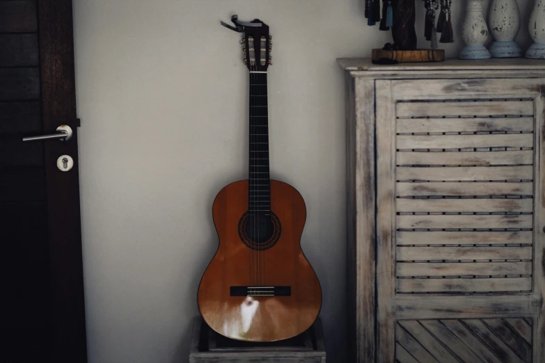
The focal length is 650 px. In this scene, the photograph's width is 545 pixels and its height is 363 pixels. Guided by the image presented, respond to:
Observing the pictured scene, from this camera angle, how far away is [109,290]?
2932 millimetres

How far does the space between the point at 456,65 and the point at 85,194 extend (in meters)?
1.64

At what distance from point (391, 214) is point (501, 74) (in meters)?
0.64

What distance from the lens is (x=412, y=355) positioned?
2508 millimetres

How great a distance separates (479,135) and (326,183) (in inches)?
28.8

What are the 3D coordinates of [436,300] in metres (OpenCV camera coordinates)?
(0.62, 0.45, 2.47)

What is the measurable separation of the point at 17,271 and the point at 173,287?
0.66 m

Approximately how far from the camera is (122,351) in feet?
9.74

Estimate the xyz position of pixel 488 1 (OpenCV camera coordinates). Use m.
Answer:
(0.91, -0.76, 2.76)

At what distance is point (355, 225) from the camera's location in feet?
8.17

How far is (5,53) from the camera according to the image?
259 centimetres

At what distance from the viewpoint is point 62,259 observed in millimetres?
2750

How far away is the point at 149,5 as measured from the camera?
9.08 feet

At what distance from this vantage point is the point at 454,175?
240 cm

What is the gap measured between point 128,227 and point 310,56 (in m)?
1.10

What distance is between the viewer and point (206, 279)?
2.65m

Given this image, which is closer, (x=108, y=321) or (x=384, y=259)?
(x=384, y=259)

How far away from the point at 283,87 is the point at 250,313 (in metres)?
0.96

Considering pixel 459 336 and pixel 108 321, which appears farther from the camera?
pixel 108 321

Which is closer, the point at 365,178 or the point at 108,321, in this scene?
the point at 365,178

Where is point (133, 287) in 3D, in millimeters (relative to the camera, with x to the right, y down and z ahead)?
(-621, 476, 2932)
